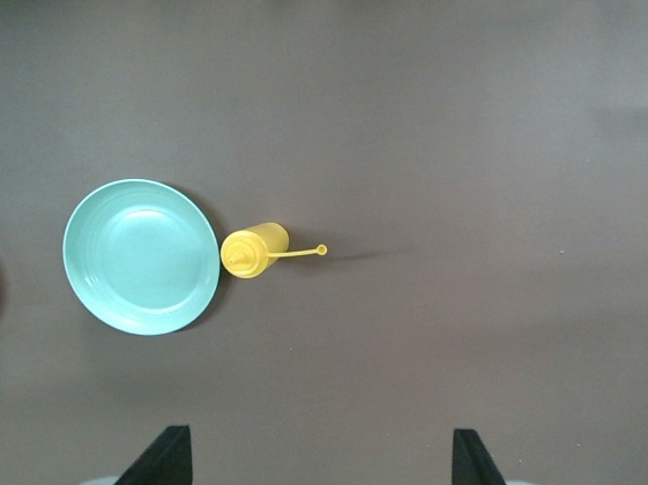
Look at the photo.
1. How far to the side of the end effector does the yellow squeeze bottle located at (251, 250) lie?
8.6 cm left
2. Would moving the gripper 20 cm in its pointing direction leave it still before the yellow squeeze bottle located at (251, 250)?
yep
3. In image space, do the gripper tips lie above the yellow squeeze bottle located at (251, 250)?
nope
